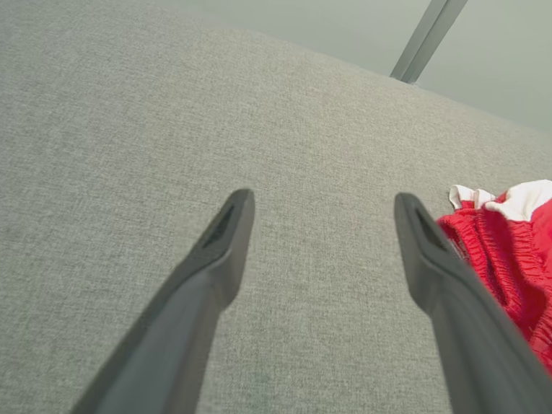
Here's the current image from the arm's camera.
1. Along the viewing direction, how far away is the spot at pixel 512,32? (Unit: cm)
about 65.9cm
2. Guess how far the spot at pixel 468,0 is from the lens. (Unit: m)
about 0.624m
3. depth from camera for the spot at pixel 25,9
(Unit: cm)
about 28.2cm
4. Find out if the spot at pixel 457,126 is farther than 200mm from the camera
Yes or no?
yes
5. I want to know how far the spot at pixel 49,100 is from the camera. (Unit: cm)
about 22.9cm
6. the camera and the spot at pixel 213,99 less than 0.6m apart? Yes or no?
yes
